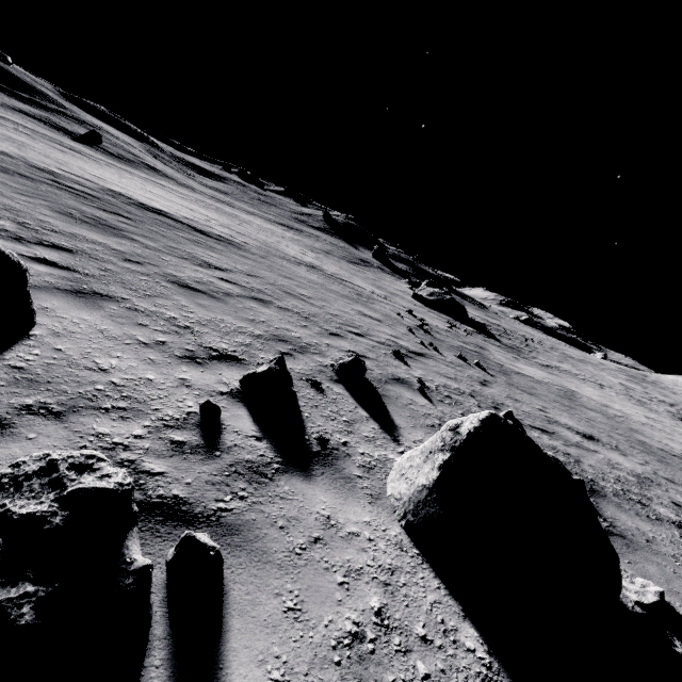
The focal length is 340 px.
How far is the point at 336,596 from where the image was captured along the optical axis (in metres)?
2.31

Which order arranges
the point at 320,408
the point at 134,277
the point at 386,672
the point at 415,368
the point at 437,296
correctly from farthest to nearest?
the point at 437,296 > the point at 415,368 > the point at 134,277 > the point at 320,408 > the point at 386,672

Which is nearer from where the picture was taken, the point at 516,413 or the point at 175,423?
the point at 175,423

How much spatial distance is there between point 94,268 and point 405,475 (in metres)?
6.19

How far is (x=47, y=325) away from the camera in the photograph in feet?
12.4

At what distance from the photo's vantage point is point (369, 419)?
16.9ft

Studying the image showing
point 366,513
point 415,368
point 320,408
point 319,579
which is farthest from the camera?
point 415,368

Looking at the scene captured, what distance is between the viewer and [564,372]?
86.8 feet

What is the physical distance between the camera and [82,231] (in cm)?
774

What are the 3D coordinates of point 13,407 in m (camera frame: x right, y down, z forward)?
(-2.50, 0.51, 2.60)

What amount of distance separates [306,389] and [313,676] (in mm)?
3506

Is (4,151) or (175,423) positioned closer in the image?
(175,423)

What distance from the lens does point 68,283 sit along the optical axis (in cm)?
498

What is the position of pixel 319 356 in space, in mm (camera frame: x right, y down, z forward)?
(-434, 307, 6770)

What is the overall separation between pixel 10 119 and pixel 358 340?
32.5 m

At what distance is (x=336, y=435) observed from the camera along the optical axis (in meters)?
4.29

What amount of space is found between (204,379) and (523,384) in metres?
13.3

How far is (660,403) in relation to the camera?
32.8 meters

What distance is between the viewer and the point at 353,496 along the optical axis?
335 centimetres

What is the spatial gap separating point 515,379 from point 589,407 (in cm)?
439

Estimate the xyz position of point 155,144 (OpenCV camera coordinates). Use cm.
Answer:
(-4155, -4393, 7619)

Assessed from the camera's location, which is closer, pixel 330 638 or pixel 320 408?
pixel 330 638

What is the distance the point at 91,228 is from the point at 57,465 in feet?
27.7
